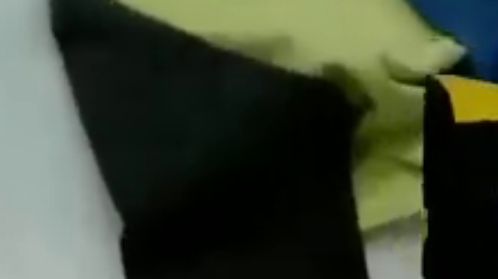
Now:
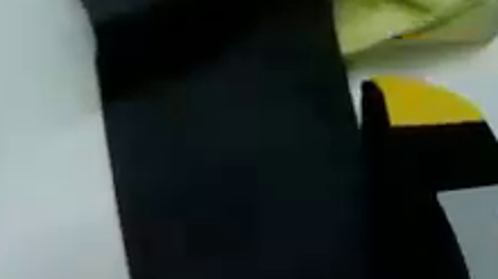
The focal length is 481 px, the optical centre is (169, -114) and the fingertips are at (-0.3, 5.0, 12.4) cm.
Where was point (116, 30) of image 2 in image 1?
[140, 213]
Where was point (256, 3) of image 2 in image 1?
[280, 185]
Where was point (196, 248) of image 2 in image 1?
out of view
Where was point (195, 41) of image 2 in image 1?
[219, 224]
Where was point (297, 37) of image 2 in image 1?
[315, 213]
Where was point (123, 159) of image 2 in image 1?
out of view
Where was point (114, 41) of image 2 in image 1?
[139, 224]
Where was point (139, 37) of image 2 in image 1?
[164, 225]
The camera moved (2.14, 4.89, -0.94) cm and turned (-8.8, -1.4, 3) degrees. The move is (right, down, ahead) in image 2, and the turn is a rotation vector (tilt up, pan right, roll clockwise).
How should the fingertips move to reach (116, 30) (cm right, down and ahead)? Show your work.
In image 1: (140, 213)
Lens distortion: too large to triangulate
Depth by eye: about 18.2 cm
Right of the camera: about -2.1 cm
Down from the camera: about 5.7 cm
Offset = (right, down, depth) - fingertips = (-2.1, 5.7, 18.2) - (-0.3, 5.0, 12.4) = (-1.8, 0.7, 5.8) cm
Is that point where the fingertips would close? no
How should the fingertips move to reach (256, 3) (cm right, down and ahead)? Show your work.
In image 1: (280, 185)
Lens distortion: too large to triangulate
Depth by eye: about 20.2 cm
Right of the camera: about 3.8 cm
Down from the camera: about 5.1 cm
Offset = (right, down, depth) - fingertips = (3.8, 5.1, 20.2) - (-0.3, 5.0, 12.4) = (4.1, 0.1, 7.8) cm
Is that point where the fingertips would close? no
